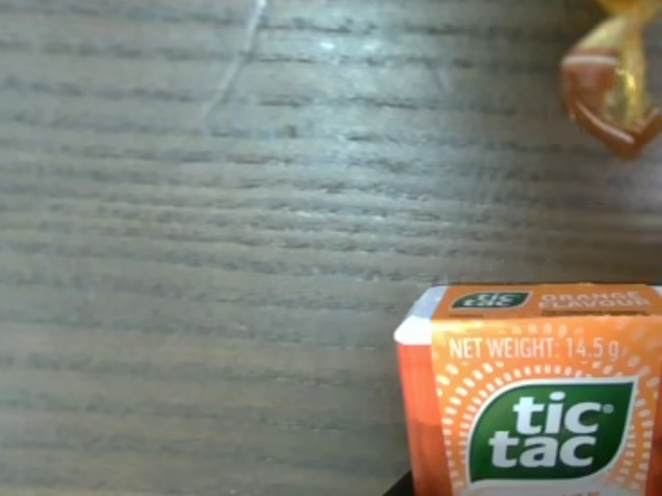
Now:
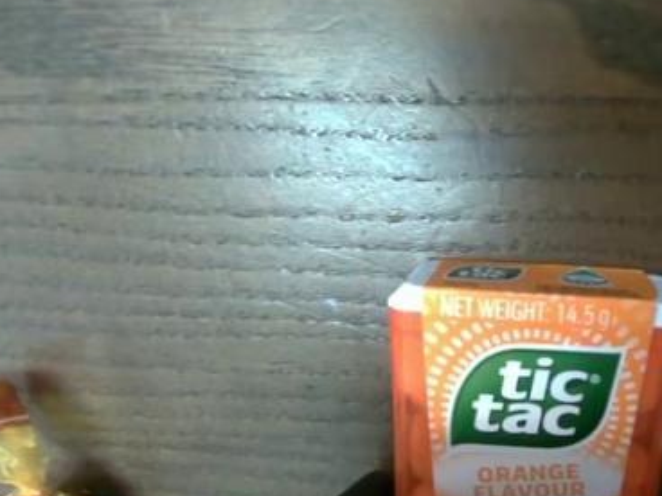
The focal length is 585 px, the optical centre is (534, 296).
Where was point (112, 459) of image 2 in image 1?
out of view
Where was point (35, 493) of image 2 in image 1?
out of view
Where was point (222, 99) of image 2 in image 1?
out of view
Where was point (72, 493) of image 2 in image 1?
out of view
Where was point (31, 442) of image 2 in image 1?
out of view
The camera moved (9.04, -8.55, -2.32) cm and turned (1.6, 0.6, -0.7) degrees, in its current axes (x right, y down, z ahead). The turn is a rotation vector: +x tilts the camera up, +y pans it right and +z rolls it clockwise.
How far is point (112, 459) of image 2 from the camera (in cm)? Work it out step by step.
Same point in image 1: out of view, so can't triangulate
Estimated depth ≈ 8.9 cm
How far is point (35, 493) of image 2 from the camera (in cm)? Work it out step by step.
Same point in image 1: out of view, so can't triangulate
Estimated depth ≈ 8.7 cm
